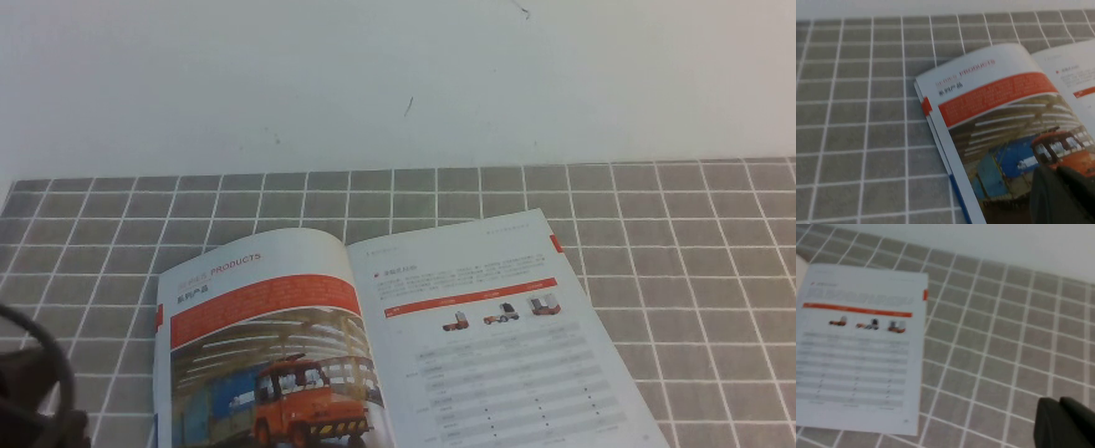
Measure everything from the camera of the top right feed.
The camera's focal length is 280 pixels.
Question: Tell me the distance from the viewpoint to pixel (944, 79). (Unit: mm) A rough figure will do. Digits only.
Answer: 385

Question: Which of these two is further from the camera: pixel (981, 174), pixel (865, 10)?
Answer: pixel (865, 10)

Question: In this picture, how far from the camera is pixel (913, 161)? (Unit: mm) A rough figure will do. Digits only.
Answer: 333

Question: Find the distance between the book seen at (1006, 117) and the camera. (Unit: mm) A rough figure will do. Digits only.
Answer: 337

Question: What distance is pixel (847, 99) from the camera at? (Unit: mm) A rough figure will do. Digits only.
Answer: 382

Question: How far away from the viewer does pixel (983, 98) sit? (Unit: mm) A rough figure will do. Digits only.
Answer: 356

